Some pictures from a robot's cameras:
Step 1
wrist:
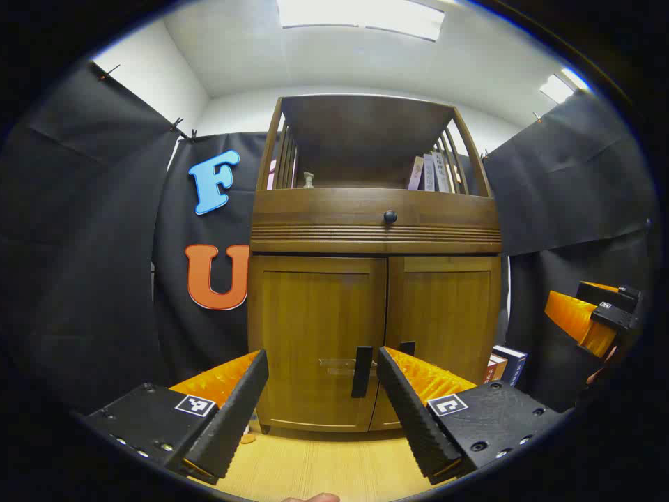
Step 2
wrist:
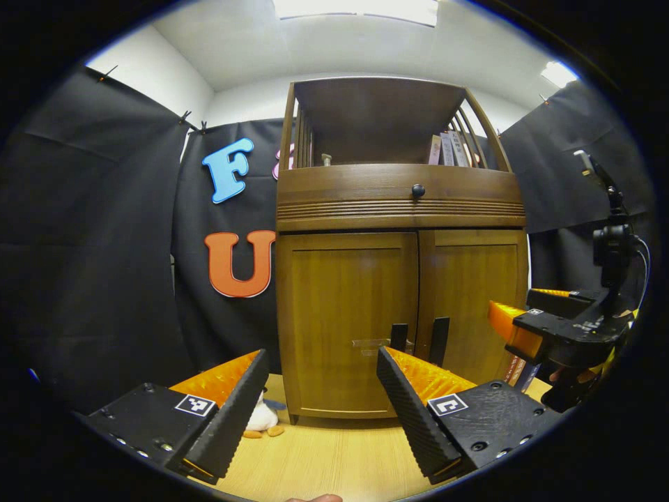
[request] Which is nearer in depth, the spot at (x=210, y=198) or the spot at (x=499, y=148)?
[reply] The spot at (x=499, y=148)
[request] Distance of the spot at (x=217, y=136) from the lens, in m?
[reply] ~0.920 m
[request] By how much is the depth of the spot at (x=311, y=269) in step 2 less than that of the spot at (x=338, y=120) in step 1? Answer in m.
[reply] 0.266 m
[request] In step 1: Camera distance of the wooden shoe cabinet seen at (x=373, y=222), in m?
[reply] ~0.424 m
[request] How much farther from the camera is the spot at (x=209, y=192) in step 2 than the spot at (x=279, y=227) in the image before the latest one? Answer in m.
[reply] 0.452 m
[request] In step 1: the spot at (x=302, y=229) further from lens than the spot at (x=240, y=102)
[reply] Nope
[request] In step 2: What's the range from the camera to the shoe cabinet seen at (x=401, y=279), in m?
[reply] ~0.400 m
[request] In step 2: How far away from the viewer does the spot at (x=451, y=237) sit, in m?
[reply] ~0.391 m
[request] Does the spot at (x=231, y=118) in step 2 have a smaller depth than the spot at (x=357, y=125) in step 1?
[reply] Nope
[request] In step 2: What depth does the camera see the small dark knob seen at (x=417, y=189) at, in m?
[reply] ~0.390 m
